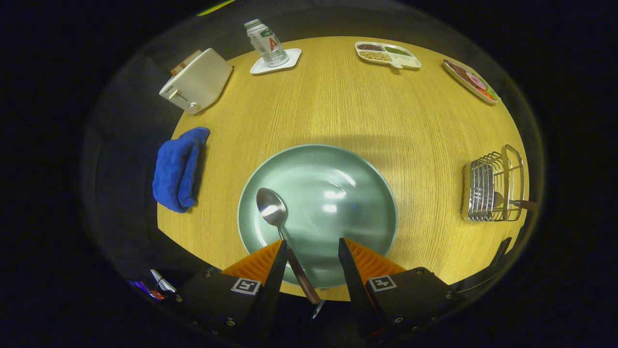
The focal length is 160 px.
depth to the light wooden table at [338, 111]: 23.3 cm.
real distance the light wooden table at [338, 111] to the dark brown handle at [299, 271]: 26.4 cm.
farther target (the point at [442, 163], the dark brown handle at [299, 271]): The point at [442, 163].
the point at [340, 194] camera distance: 19.0 cm.
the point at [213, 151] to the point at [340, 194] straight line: 26.4 cm.
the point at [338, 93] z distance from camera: 24.2 cm.
